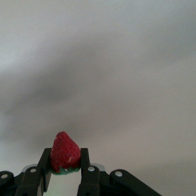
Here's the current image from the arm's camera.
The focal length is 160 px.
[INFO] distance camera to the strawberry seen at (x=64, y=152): 13.7 cm
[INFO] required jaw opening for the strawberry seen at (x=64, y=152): 2.7 cm
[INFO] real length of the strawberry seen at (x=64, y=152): 3.8 cm
